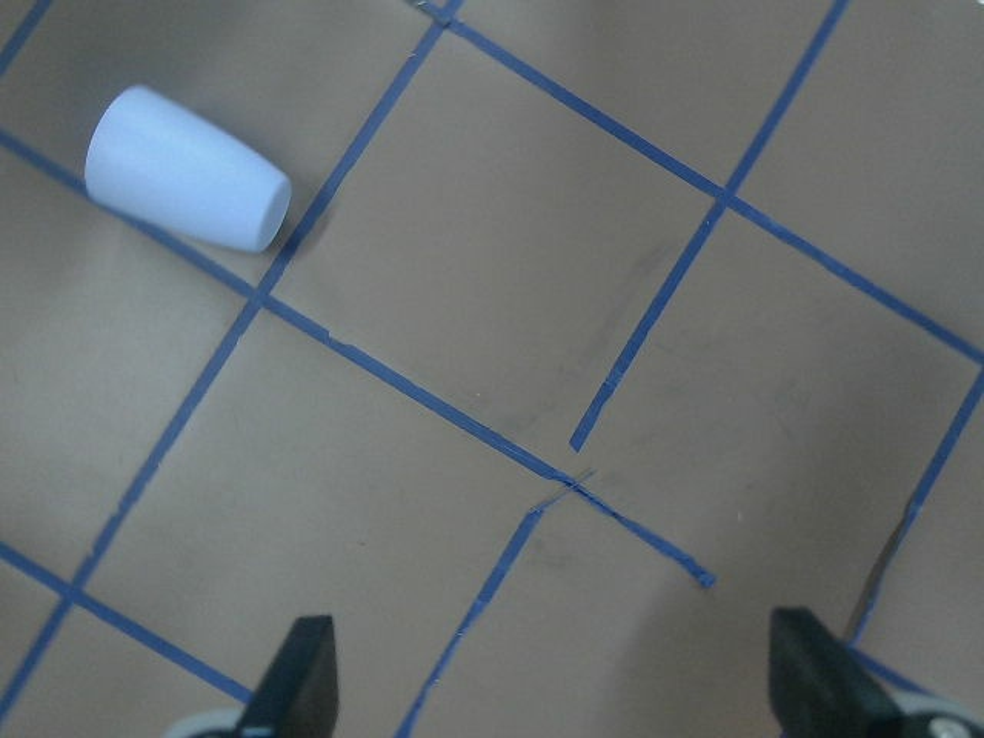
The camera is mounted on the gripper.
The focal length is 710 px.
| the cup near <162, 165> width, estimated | 7.1cm. |
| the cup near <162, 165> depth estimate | 43.1cm. |
